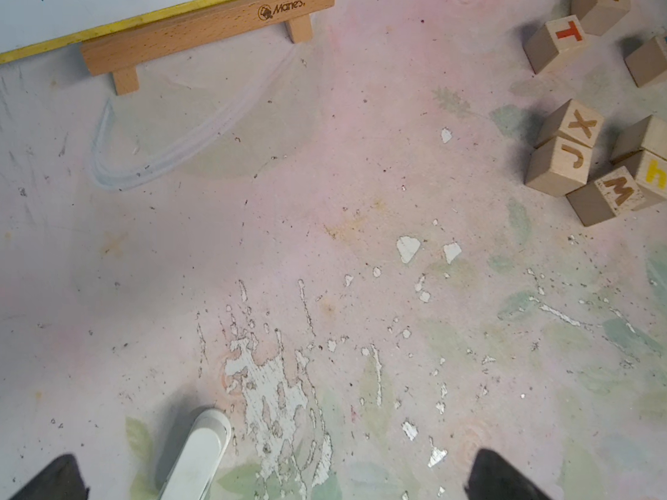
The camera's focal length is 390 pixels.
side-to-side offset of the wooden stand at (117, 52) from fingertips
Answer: 11cm to the left
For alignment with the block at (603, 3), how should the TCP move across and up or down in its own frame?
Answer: 27cm to the right / 10cm up
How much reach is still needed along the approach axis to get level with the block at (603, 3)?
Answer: approximately 31cm
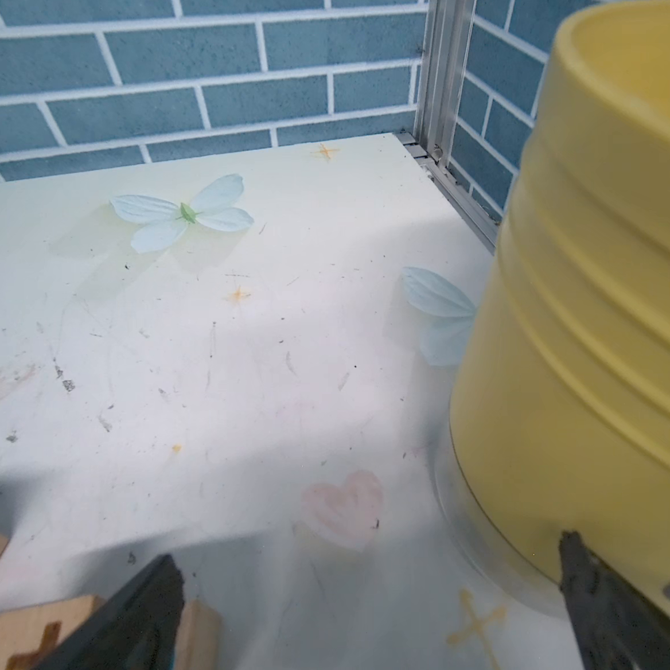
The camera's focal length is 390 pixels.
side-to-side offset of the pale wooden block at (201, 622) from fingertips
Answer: 6cm to the left
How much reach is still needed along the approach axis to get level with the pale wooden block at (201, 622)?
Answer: approximately 1cm
